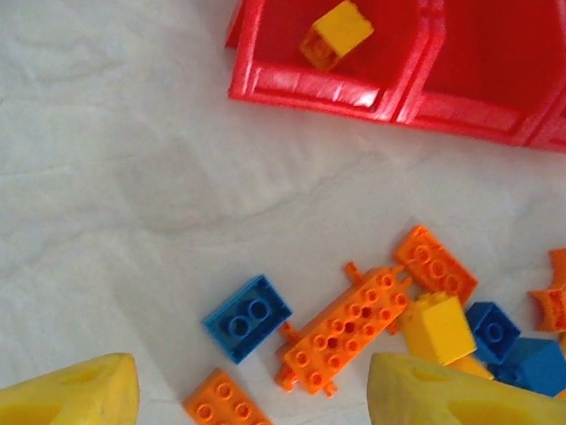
Q1. If the yellow cube at column 440, row 327 is handed over to where the blue brick at column 247, row 317 sits, which way does it travel in the image, left or right?
a. right b. left
A1. b

Q2. If the arm on the image's left takes whichever of the two is further left, which does it take, the yellow cube at column 440, row 327 or the blue brick at column 247, row 317?
a. the yellow cube b. the blue brick
A2. b

